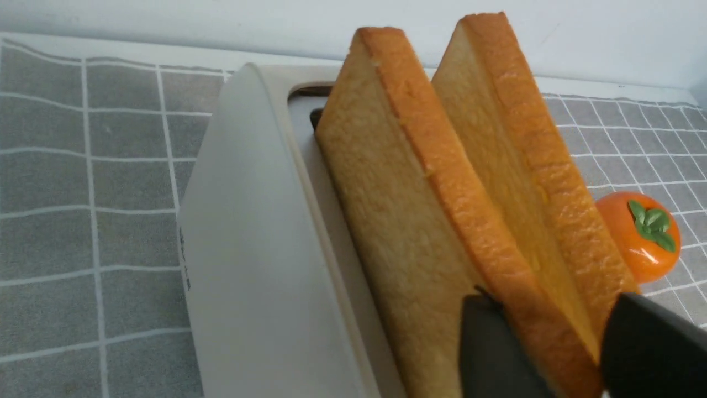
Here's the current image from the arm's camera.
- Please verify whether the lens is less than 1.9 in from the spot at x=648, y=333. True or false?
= false
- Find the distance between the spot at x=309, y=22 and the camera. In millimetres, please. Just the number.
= 406
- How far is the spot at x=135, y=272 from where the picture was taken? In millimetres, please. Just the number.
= 280
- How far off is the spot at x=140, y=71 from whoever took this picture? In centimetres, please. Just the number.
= 35.2
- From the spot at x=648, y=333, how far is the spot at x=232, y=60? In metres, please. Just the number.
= 0.361
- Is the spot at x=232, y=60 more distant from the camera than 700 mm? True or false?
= false
